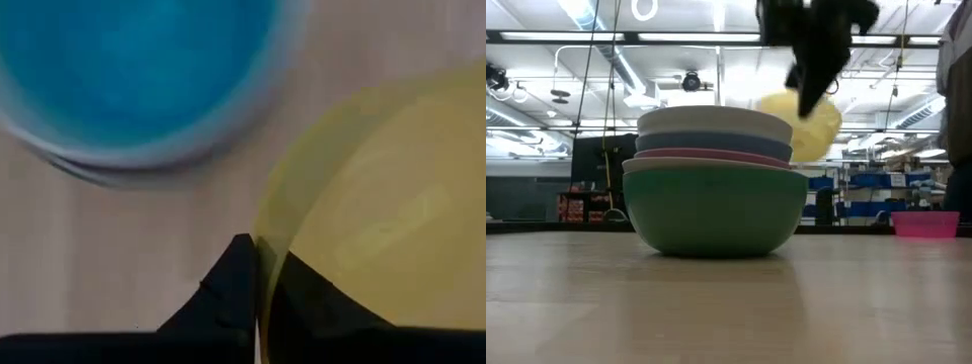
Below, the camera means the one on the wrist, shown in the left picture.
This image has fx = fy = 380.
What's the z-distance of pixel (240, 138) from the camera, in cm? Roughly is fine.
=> 25
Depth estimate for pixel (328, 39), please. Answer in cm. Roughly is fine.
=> 25
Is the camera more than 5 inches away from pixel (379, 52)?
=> yes
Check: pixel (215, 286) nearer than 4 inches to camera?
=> yes
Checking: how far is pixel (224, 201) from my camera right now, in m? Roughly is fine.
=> 0.25
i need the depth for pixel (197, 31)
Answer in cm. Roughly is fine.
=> 25
